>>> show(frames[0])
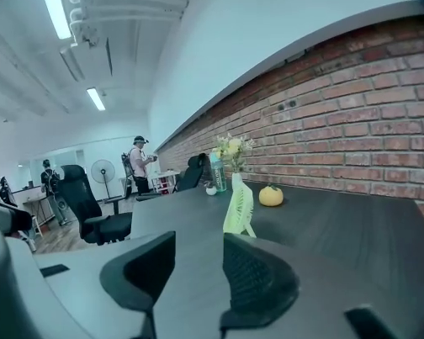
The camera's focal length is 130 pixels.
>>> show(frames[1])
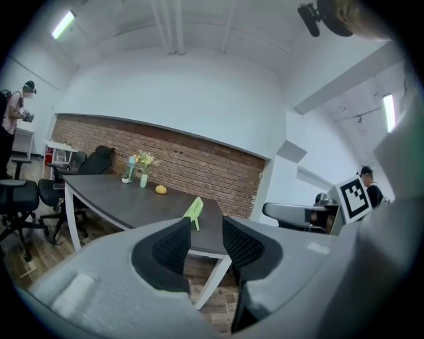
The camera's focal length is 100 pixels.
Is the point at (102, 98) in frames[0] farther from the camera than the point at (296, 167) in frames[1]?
yep
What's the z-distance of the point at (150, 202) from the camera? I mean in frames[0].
0.764 meters
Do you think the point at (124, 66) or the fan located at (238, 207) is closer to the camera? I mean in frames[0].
the fan located at (238, 207)
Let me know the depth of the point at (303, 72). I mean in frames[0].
0.488 meters
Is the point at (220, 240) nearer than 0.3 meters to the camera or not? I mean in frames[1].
nope
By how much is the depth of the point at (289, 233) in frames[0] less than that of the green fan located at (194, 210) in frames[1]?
0.196 meters
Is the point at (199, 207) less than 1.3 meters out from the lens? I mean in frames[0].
yep
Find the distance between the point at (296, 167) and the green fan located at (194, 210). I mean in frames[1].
1.409 meters
